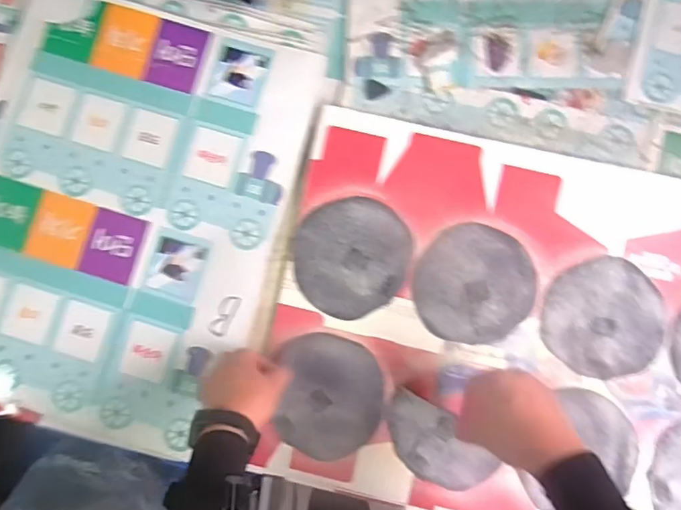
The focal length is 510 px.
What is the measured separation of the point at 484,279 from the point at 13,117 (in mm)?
652

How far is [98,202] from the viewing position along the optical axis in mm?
674

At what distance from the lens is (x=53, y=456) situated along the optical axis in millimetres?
709

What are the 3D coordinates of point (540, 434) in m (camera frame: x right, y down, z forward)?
(0.182, 0.163, 0.462)

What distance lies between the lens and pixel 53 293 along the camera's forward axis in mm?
664

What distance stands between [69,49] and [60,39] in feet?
0.054

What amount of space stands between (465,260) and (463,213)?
0.195 ft

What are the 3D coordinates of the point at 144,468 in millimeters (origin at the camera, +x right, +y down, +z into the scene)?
(-277, 302, 732)

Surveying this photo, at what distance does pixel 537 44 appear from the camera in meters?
0.671

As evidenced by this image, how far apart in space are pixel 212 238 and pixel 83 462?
0.352 meters

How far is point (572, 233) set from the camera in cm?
63.2

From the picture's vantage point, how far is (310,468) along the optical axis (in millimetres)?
629

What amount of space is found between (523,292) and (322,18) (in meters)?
0.444

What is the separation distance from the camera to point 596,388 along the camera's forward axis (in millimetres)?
622

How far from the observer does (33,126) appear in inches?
27.03

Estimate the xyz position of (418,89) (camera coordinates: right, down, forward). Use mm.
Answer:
(102, -217, 667)

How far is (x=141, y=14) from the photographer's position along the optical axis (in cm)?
68.4

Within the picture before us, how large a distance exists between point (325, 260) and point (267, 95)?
228mm
